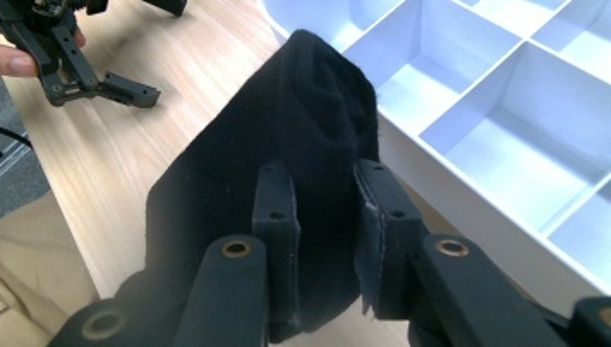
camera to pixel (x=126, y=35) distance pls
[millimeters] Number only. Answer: 333
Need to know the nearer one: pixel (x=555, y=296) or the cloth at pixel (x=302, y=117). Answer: cloth at pixel (x=302, y=117)
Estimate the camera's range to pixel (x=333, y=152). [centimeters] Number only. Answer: 8.9
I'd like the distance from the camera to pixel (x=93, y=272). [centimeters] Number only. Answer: 24.4
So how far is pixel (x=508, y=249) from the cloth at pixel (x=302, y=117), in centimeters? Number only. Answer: 10.7
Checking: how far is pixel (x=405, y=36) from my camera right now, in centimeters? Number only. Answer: 22.2
